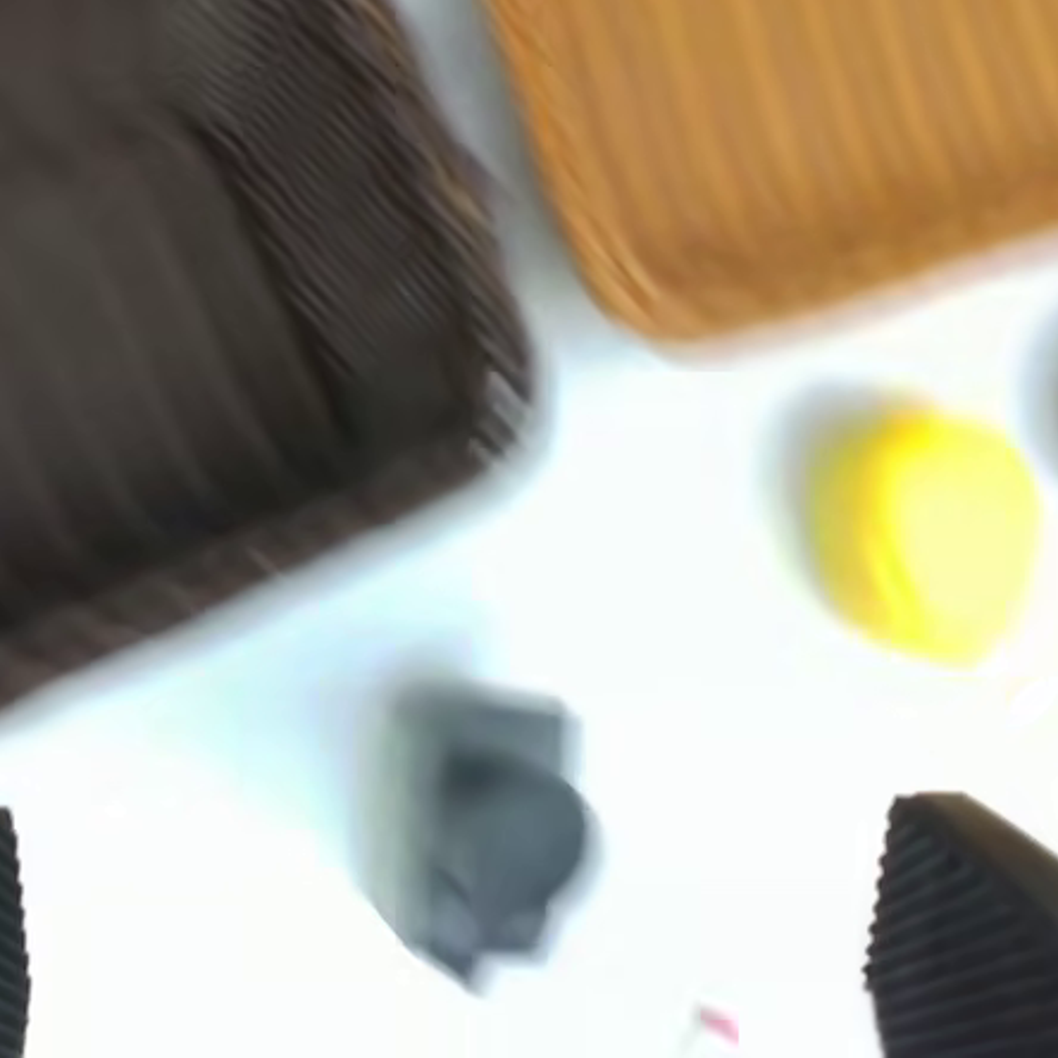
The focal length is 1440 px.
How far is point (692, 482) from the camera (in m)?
0.453
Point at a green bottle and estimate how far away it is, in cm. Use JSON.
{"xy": [480, 830], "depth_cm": 31.8}
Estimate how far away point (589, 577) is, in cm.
44.4
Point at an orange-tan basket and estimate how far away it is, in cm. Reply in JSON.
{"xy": [825, 108], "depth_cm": 46.9}
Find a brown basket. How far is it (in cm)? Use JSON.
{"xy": [420, 179], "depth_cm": 36.3}
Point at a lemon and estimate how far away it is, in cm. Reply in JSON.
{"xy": [920, 523], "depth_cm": 41.6}
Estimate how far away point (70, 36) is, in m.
0.395
